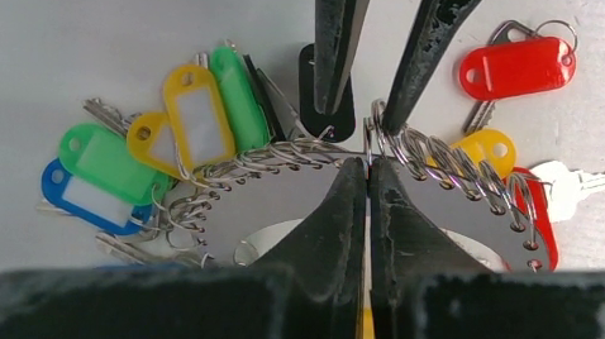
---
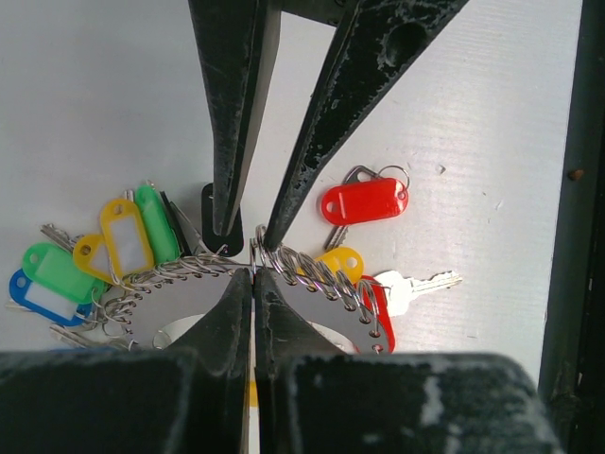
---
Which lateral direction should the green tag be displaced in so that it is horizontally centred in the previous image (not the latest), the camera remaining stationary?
right
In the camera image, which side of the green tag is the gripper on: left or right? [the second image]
right
